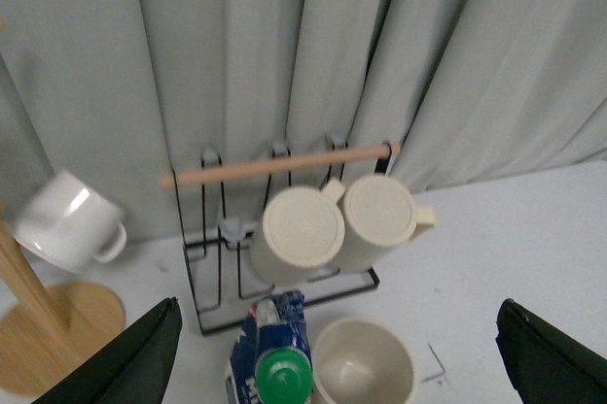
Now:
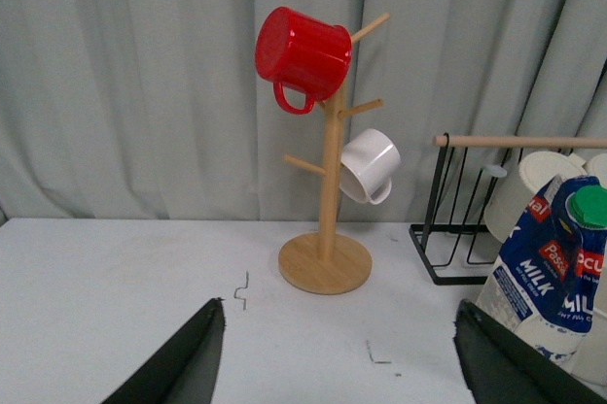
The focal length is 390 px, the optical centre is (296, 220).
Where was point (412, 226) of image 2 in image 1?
[186, 247]
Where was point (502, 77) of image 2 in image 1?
[245, 76]
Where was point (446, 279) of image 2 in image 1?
[212, 330]
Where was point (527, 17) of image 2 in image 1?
out of view
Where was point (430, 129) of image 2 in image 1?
[172, 142]
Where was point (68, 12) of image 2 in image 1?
out of view
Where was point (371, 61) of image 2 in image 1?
[28, 76]
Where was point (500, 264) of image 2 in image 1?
[229, 374]
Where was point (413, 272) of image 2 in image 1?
hidden
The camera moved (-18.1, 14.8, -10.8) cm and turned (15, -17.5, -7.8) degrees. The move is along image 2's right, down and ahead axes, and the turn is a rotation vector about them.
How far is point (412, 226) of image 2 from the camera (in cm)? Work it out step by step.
In image 1: (186, 247)
Lens distortion: small
Corrected for the turn = (186, 247) rotated by (-15, 17.5, 7.8) degrees = (296, 344)
Disparity in y = 344 − 226 = 118 px
Pixels from centre = 344 − 220 = 124 px
Depth = (focal length × move down − pixels from centre × move ahead) / disparity = (390 × 14.8 − 124 × (-10.8)) / 118 = (5772 − (-1339.2)) / 118 = 7111.2 / 118 = 60.3 cm
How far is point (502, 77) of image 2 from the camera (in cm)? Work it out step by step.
In image 1: (245, 76)
Lens distortion: small
Corrected for the turn = (245, 76) rotated by (-15, 17.5, 7.8) degrees = (377, 186)
Disparity in x = 377 − 502 = -125 px
Pixels from centre = 377 − 296 = 81 px
Depth = (focal length × move right − pixels from centre × move ahead) / disparity = (390 × (-18.1) − 81 × (-10.8)) / (-125) = (-7059 − (-874.8)) / (-125) = -6184.2 / (-125) = 49.5 cm
